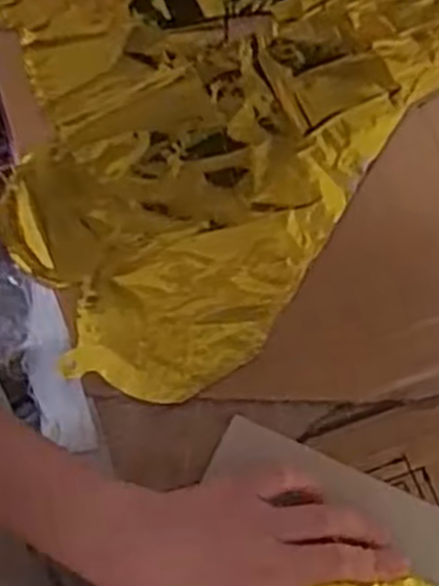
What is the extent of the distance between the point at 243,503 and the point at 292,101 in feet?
0.867

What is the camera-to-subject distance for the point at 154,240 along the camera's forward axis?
49.7 centimetres

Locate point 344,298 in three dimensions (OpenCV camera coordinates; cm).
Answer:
(7.2, 0.4, 47.4)

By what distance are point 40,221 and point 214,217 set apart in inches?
4.09

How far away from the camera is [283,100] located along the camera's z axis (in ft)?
1.750

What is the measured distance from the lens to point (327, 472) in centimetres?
41.7

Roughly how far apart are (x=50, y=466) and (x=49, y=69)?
282mm

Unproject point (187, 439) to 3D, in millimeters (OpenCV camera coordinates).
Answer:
(-18, 81, 448)

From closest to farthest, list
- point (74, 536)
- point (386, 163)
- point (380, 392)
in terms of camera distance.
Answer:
point (74, 536) → point (380, 392) → point (386, 163)

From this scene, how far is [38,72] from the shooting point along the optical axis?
1.839ft

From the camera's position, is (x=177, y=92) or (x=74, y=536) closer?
(x=74, y=536)

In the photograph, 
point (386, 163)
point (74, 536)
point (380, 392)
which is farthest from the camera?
point (386, 163)

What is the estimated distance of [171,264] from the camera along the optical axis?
490mm

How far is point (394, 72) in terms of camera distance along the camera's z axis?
535 mm

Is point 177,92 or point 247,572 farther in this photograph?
point 177,92

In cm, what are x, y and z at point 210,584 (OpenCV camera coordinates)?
(-0.5, 14.0, 38.5)

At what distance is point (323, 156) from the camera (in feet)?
1.684

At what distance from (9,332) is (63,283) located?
532 mm

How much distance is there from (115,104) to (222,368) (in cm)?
19.6

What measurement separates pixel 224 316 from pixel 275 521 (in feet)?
0.425

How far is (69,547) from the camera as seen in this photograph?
15.20 inches

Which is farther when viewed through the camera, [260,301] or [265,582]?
[260,301]

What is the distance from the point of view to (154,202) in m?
0.510
